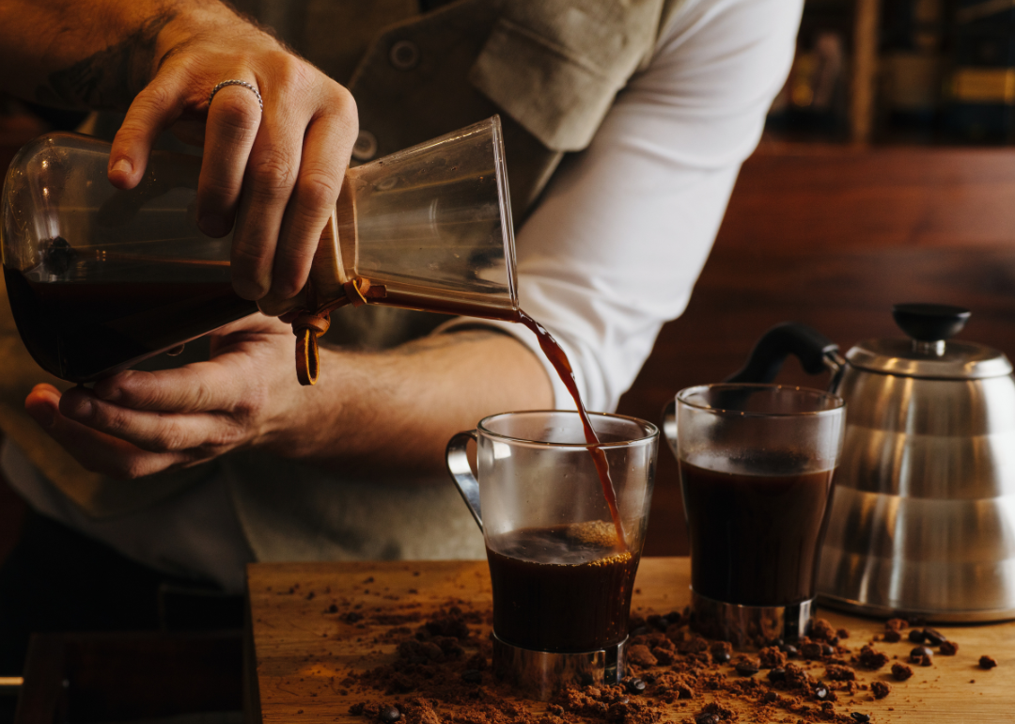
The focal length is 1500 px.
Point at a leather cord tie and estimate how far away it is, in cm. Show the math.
Position in the image: (308, 344)
Opposite edges: (304, 385), (312, 313)
Size in pixels = sqrt((312 - 304)**2 + (385 - 313)**2) = 72 px
True size ~ 3.0 cm
Distance = focal length * true size / size in pixels = 1500 * 3.0 / 72 = 62.5 cm
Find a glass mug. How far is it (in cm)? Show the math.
Position in the image: (557, 541)
Opposite edges: (551, 412), (566, 683)
Size in pixels = sqrt((566 - 551)**2 + (683 - 412)**2) = 271 px
True size ~ 11.7 cm
Distance = focal length * true size / size in pixels = 1500 * 11.7 / 271 = 64.8 cm
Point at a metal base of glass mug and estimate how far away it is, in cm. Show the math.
Position in the image: (556, 668)
Opposite edges: (493, 668), (623, 668)
Size in pixels = 623 - 493 = 130 px
True size ~ 5.6 cm
Distance = focal length * true size / size in pixels = 1500 * 5.6 / 130 = 64.6 cm
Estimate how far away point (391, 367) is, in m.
0.839
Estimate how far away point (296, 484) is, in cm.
91.4
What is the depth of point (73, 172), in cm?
59.2
